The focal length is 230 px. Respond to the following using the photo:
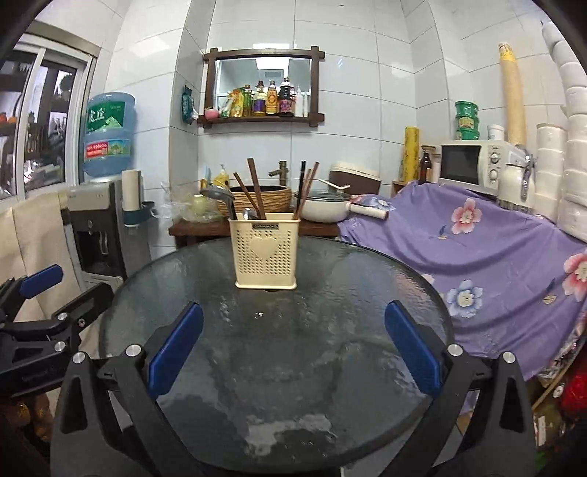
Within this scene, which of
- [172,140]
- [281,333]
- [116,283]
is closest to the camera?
[281,333]

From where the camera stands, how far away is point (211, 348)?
0.311m

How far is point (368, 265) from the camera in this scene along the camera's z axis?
2.060 ft

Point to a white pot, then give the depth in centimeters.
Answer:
(326, 207), 98.7 centimeters

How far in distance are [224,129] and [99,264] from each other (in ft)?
3.505

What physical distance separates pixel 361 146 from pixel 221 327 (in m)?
1.377

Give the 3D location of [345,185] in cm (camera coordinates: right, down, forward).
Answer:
(28.6, -27.7, 117.9)

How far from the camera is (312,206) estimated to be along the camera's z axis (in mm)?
1000

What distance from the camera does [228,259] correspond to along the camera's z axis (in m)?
0.655

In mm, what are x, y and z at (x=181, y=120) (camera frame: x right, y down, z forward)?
(-595, -626, 986)

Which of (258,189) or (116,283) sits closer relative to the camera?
(258,189)

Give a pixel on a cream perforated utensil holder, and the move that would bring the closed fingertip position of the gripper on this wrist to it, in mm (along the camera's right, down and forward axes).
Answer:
(264, 255), offset (-60, 3, 341)

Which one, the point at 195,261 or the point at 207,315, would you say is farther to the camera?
the point at 195,261

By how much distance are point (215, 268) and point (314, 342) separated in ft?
1.188

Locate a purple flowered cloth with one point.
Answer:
[495, 257]

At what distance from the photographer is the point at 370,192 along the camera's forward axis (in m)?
1.202

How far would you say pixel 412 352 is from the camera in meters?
0.080

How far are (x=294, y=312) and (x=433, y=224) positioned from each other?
0.825 m

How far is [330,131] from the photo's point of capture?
1.317m

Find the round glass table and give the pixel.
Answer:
(293, 367)

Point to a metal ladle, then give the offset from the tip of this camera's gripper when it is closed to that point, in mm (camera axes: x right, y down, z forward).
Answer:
(218, 194), offset (-139, -116, 270)

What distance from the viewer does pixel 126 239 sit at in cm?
81.7
